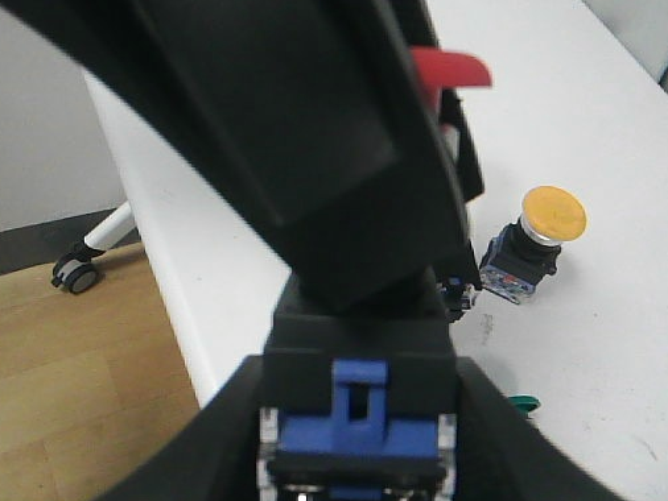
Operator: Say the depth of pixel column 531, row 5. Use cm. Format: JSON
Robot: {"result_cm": 57.5}
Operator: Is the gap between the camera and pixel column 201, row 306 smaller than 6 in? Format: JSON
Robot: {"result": false}
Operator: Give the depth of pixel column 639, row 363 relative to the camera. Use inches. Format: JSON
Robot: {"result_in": 16.2}
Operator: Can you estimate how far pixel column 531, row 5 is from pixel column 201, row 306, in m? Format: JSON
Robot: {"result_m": 0.411}
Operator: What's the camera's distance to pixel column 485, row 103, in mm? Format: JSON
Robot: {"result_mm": 494}
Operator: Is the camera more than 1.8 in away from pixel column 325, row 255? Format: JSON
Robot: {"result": true}
